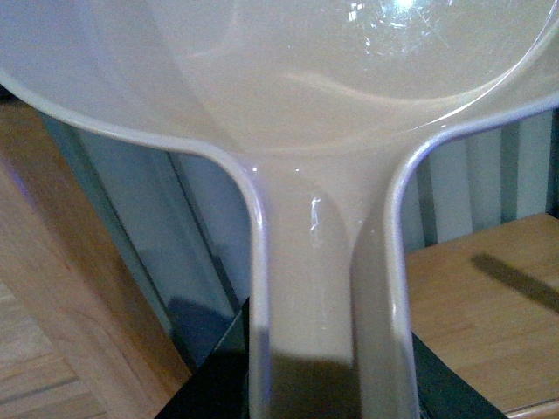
I want to know how far the pale cream glossy plastic dustpan at x=288, y=97 is from the camera. Use inches.
5.8 in

What's the camera's distance to pixel x=92, y=270? Use inches.
11.2 in

What distance is pixel x=183, y=256 from the camera at? Use inches.
31.2 in

